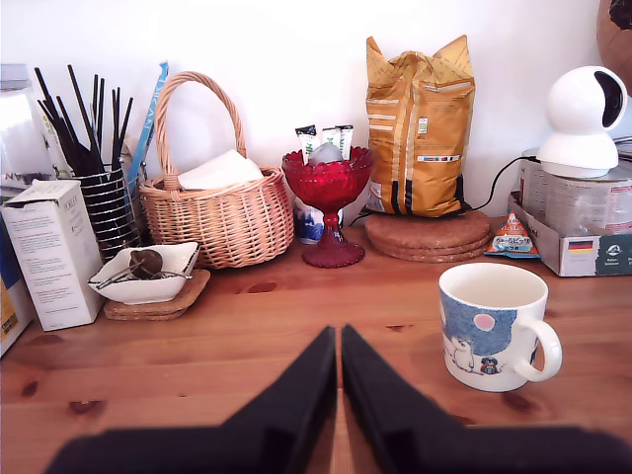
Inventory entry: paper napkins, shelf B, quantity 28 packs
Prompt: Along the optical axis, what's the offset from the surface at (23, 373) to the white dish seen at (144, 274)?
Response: 7.5 centimetres.

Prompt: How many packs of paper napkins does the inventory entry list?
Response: 28 packs

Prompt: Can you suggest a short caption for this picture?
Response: Mug and wicker basket on a wooden table

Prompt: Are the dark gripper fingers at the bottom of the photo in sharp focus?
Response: No, they look blurry compared with the objects behind them.

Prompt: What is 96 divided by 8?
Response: 12

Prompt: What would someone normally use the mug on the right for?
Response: It is normally used for drinking hot drinks such as coffee or tea.

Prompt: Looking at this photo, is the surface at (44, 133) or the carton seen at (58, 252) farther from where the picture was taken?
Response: The surface at (44, 133).

